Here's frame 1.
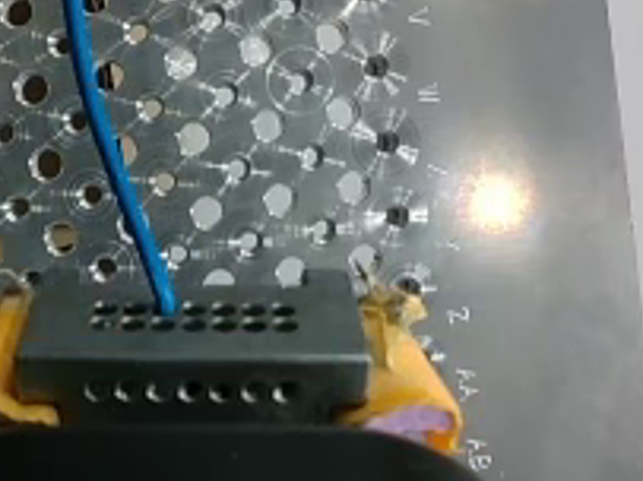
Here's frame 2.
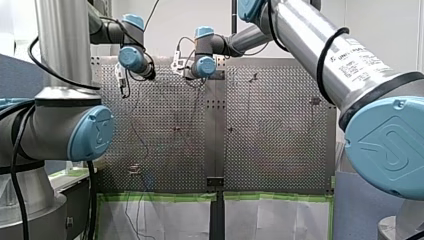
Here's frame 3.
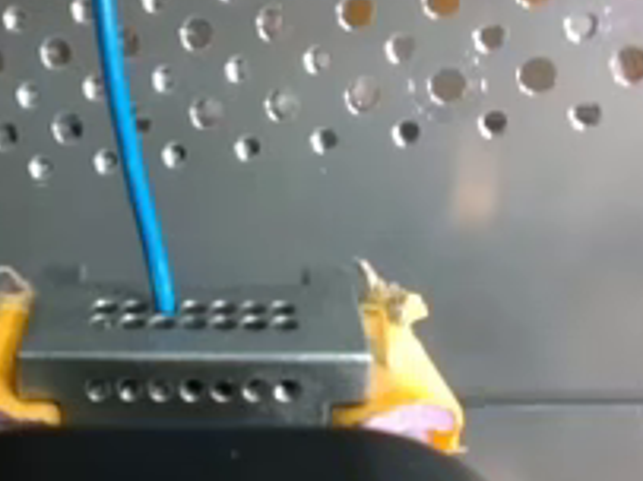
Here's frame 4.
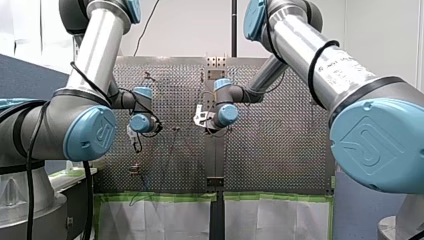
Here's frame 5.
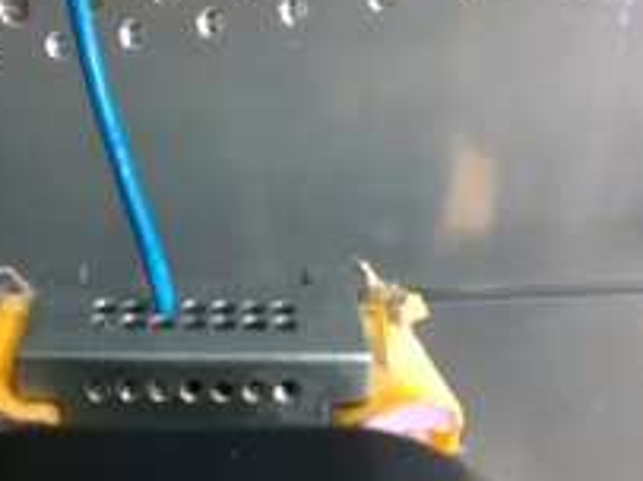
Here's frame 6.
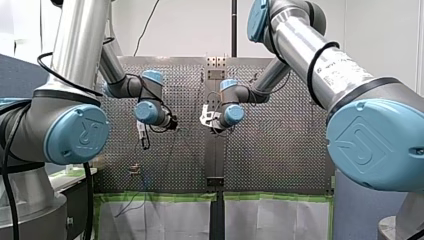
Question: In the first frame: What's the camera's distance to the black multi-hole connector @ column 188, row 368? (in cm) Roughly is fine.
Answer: Somewhere near 11 centimetres.

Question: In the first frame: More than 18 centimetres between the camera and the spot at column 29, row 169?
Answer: yes

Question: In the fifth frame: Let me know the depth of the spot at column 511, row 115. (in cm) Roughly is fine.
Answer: Its depth is about 24 centimetres.

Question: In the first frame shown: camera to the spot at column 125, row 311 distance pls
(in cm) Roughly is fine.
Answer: Close to 12 centimetres.

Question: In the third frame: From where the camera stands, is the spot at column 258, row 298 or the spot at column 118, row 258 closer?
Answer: The spot at column 258, row 298, it seems.

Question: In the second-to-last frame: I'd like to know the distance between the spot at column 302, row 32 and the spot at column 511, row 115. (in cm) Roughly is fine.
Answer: They're about 6 centimetres apart.

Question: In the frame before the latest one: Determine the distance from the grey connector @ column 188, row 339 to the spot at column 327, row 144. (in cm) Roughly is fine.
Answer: roughly 14 centimetres

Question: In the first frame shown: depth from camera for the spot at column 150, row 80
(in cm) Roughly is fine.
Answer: 26 centimetres from the camera.

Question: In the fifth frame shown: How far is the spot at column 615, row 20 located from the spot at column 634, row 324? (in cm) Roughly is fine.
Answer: Approximately 7 centimetres.

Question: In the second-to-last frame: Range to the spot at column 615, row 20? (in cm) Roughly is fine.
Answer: About 23 centimetres.

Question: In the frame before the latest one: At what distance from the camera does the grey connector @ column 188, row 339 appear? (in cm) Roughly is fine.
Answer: Roughly 11 centimetres from the viewpoint.

